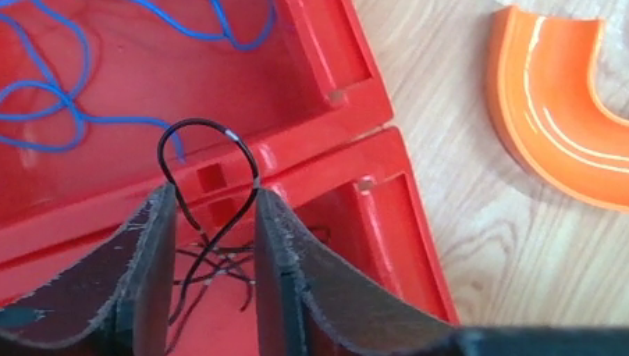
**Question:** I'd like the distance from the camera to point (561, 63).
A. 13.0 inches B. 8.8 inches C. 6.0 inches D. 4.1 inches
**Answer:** B

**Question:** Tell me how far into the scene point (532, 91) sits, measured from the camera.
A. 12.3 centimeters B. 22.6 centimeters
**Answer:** B

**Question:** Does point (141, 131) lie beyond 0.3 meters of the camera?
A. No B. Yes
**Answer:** A

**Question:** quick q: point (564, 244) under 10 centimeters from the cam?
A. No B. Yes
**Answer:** A

